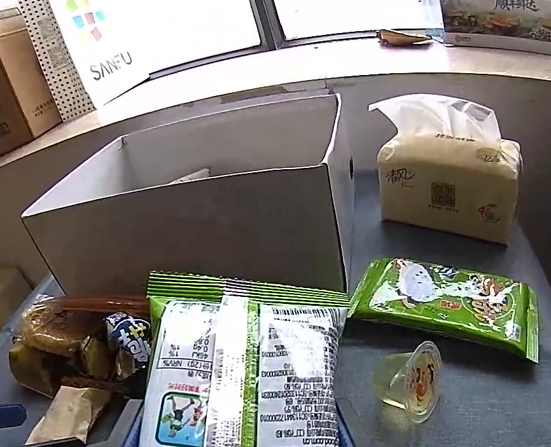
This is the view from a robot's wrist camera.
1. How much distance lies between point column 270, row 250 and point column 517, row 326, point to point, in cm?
18.7 cm.
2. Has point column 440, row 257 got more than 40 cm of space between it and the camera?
Nope.
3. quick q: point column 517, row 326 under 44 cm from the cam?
Yep.
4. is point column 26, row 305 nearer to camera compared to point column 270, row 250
Nope.
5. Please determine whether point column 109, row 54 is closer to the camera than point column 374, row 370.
Nope.
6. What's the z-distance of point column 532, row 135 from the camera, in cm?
42.5 cm.
